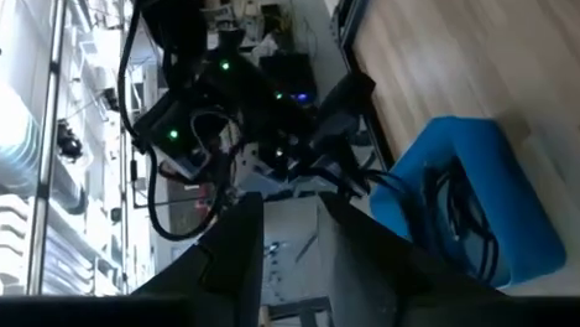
<question>Tell me the distance between the camera and the spot at pixel column 362, row 258.</question>
<answer>7.6cm</answer>
<question>Which is the closer of the two, the spot at pixel column 174, row 89 or the spot at pixel column 10, row 270?</question>
<answer>the spot at pixel column 174, row 89</answer>
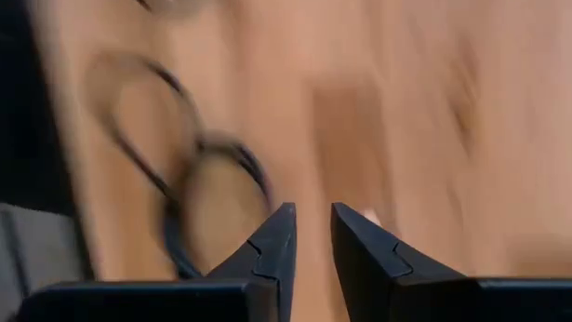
<question>Tell me the distance between the camera and the spot at pixel column 524, row 199.</question>
<answer>15.5cm</answer>
<question>Which is the closer of the two, the spot at pixel column 312, row 223 or the spot at pixel column 504, row 34?</question>
<answer>the spot at pixel column 504, row 34</answer>
